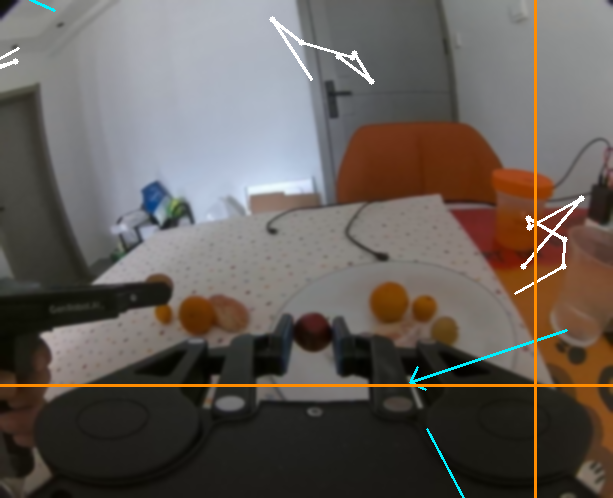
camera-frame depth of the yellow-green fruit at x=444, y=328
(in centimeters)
22.6
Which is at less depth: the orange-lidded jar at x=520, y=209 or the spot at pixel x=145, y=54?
orange-lidded jar at x=520, y=209
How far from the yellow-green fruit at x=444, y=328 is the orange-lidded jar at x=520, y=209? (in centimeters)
24.9
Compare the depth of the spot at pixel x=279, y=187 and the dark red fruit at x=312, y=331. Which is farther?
spot at pixel x=279, y=187
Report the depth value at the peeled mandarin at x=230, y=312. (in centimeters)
31.2
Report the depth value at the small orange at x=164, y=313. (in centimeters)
32.8
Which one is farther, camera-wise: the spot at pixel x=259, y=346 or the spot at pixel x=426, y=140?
spot at pixel x=426, y=140
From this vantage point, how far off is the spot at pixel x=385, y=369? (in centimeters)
7.2
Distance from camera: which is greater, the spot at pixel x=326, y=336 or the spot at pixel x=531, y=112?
spot at pixel x=531, y=112
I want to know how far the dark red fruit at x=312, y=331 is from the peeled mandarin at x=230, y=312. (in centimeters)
21.3
